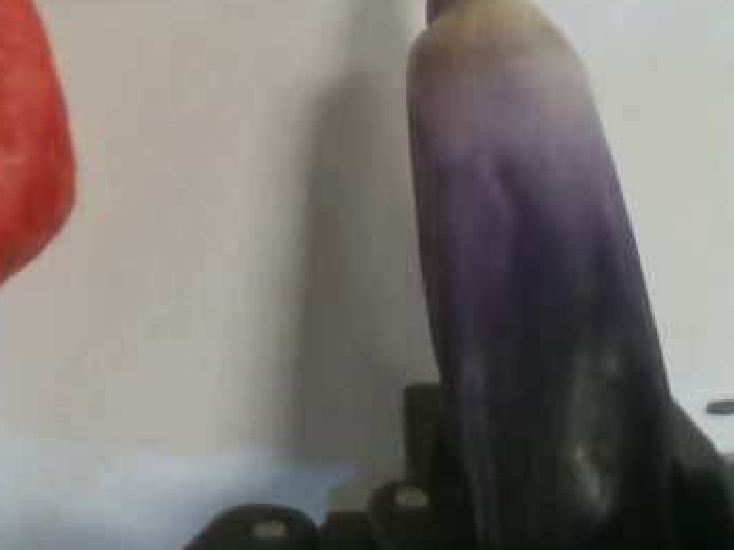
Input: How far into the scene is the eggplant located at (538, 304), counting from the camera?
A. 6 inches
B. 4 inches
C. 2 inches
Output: A
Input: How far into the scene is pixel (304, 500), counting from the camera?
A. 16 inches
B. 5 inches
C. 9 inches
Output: C
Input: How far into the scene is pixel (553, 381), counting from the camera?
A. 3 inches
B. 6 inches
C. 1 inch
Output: B
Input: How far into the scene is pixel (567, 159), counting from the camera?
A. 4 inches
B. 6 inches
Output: B
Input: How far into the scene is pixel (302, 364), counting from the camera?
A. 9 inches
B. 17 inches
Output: A
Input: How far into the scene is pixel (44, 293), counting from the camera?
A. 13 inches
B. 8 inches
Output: B
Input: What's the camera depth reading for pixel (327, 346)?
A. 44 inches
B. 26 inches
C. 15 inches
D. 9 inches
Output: D
